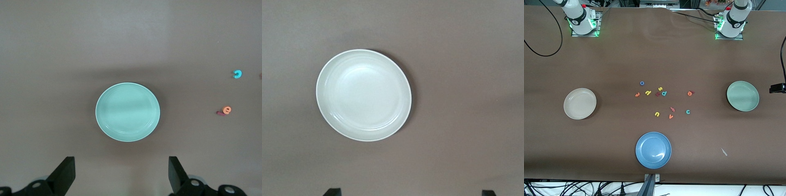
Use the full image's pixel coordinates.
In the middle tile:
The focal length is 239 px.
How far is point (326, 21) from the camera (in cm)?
47.1
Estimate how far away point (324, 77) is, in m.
0.488
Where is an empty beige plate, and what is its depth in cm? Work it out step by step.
Position in the image: (364, 94)
Endpoints: (329, 61), (398, 130)
Size in the image = √((398 - 329)² + (130 - 61)²) = 98 px
True size ≈ 19.9 cm
Depth = focal length · true size / size in the image = 239 · 19.9 / 98 = 48.5 cm
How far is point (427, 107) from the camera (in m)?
0.521
